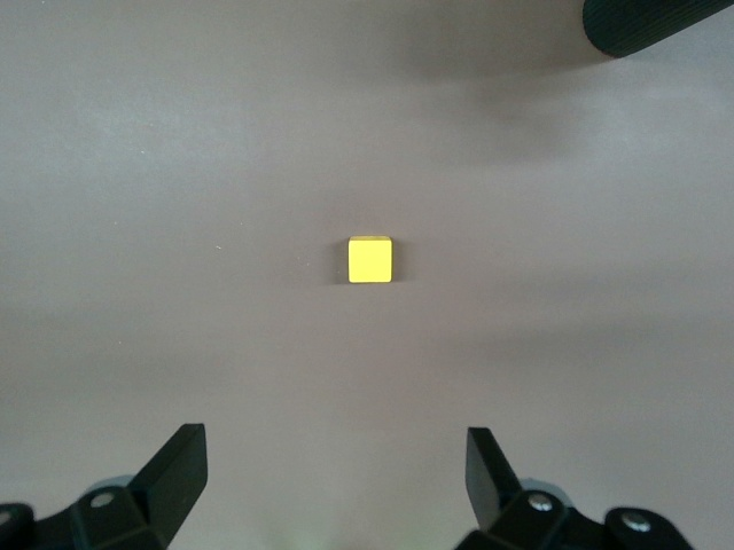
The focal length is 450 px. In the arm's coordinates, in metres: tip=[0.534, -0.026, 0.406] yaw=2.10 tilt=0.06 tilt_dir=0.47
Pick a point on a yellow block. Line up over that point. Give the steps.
Yellow block: pixel (371, 261)
Spot straight below the gripper: (358, 275)
Gap right in the picture ~ 0.014 m
Gap up in the picture ~ 0.016 m
Picture right, in the arm's axes = (cos(yaw), sin(yaw)) = (cos(2.10), sin(2.10)) = (-0.505, 0.863)
Picture up, in the arm's axes = (-sin(yaw), cos(yaw)) = (-0.863, -0.505)
Move = gap right * picture right + gap up * picture up = 0.014 * (-0.505, 0.863) + 0.016 * (-0.863, -0.505) = (-0.021, 0.004) m
Goal = tip + move = (0.534, -0.026) + (-0.021, 0.004) = (0.513, -0.022) m
Distance to move = sqrt((-0.021)**2 + 0.004**2) = 0.021 m
Lined up already (within 0.02 m)? 0.021 >= 0.02, so no
